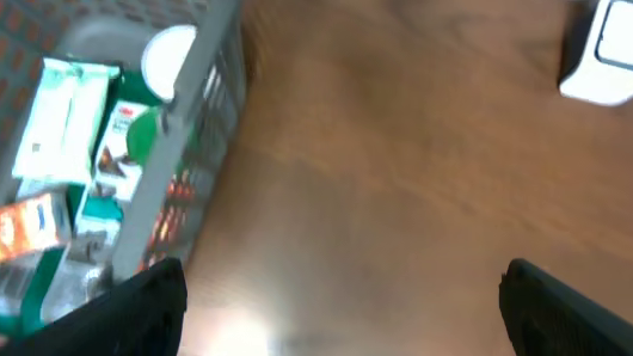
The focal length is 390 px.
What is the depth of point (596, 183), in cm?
52.0
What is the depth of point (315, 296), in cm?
46.1
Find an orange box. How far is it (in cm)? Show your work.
Location: (25, 228)
Endpoints: (15, 204), (28, 252)
Span in pixels = sqrt((28 - 15)**2 + (252 - 204)**2) = 50 px
Actual span ~ 5.1 cm
Depth = focal length * actual span / span in pixels = 390 * 5.1 / 50 = 39.8 cm
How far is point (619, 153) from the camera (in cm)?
53.1
